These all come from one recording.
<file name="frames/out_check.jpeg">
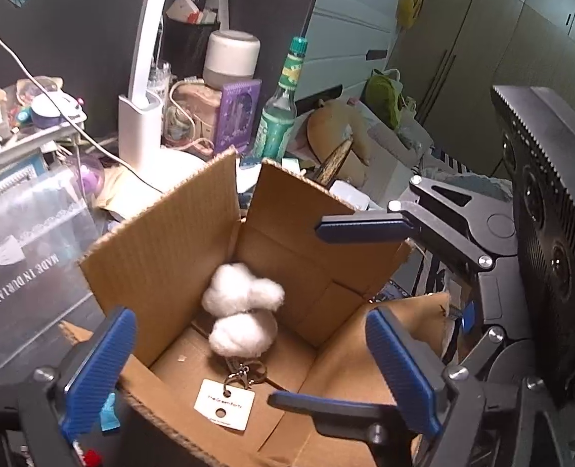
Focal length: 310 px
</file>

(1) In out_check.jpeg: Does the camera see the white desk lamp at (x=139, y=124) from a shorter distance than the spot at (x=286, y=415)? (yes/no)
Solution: No
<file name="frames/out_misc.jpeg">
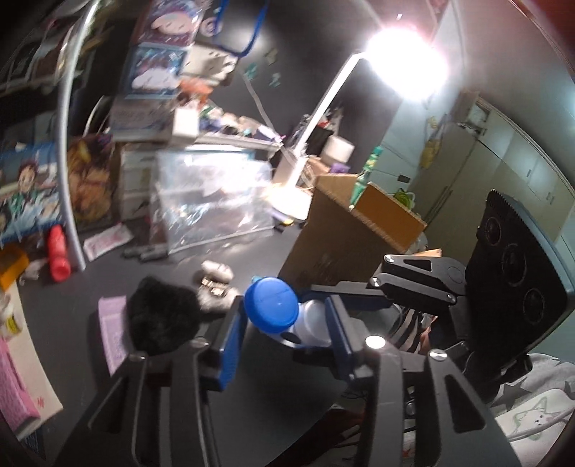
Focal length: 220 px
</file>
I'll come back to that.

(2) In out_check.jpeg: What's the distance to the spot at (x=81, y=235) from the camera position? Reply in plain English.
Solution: The distance between the lens and the spot at (x=81, y=235) is 27.1 cm.
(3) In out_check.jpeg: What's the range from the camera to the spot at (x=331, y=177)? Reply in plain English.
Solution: The distance from the camera to the spot at (x=331, y=177) is 56.4 cm.
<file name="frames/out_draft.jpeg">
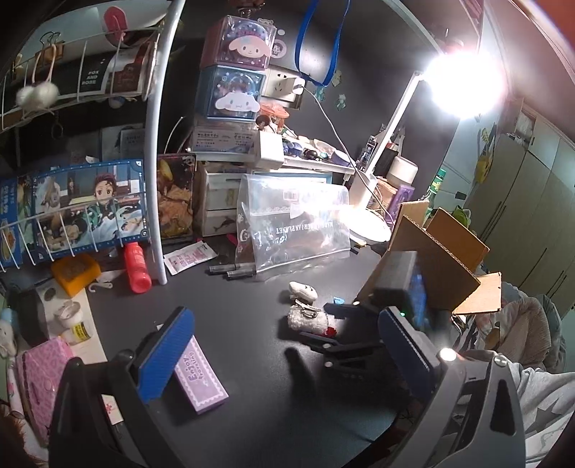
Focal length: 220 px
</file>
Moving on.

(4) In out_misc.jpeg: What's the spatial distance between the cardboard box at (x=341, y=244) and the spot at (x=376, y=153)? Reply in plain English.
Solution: The distance from the cardboard box at (x=341, y=244) to the spot at (x=376, y=153) is 40.7 cm.
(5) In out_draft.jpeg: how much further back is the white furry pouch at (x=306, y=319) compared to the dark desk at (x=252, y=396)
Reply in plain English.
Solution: Along the optical axis, the white furry pouch at (x=306, y=319) is offset behind the dark desk at (x=252, y=396) by 7.6 cm.
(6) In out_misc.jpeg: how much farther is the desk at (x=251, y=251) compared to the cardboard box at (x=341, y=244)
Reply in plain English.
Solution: Compared with the cardboard box at (x=341, y=244), the desk at (x=251, y=251) is farther from the lens by 13.2 cm.
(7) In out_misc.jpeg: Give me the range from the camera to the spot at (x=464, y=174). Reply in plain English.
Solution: The spot at (x=464, y=174) sits 190.3 cm from the camera.
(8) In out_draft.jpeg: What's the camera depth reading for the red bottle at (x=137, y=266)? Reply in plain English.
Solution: The distance from the camera to the red bottle at (x=137, y=266) comes out to 25.3 cm.
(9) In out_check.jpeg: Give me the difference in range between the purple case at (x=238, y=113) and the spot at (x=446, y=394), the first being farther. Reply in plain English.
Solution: The depth of the purple case at (x=238, y=113) exceeds that of the spot at (x=446, y=394) by 43.0 cm.
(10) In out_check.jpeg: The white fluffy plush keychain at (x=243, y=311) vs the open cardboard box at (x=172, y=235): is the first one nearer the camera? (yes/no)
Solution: No
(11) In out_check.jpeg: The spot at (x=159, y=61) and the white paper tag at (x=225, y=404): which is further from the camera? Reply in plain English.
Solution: Between the white paper tag at (x=225, y=404) and the spot at (x=159, y=61), the one that lies farther from the camera is the spot at (x=159, y=61).
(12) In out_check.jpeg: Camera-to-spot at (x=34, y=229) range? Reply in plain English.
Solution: The camera is separated from the spot at (x=34, y=229) by 22.3 cm.
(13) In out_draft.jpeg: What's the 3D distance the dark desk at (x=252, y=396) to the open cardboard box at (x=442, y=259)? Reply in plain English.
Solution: The dark desk at (x=252, y=396) and the open cardboard box at (x=442, y=259) sit about 26.8 cm from each other.
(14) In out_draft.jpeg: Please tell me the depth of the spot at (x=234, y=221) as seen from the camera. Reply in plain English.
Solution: The z-distance from the camera to the spot at (x=234, y=221) is 40.1 cm.
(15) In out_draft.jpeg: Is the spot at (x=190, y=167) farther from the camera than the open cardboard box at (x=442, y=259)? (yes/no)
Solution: Yes
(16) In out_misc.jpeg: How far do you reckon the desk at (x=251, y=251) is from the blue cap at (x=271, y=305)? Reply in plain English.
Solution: The actual distance between the desk at (x=251, y=251) and the blue cap at (x=271, y=305) is close to 28.6 cm.
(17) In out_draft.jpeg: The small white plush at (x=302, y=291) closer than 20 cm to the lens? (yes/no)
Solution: No
